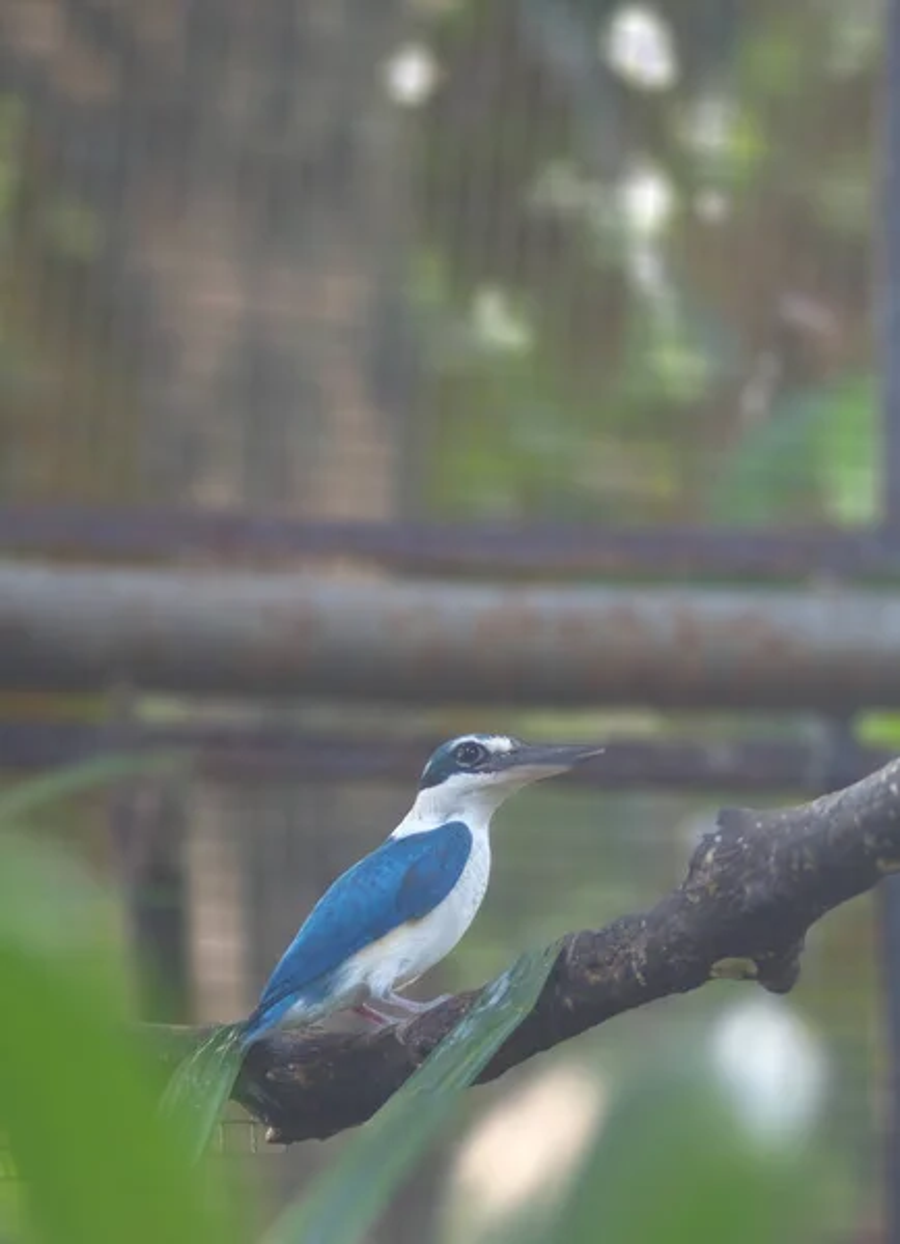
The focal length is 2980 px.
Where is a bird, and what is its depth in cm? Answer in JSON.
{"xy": [384, 913], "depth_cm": 124.4}
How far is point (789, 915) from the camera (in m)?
1.05
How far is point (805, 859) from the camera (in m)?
1.03
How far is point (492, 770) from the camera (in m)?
1.25
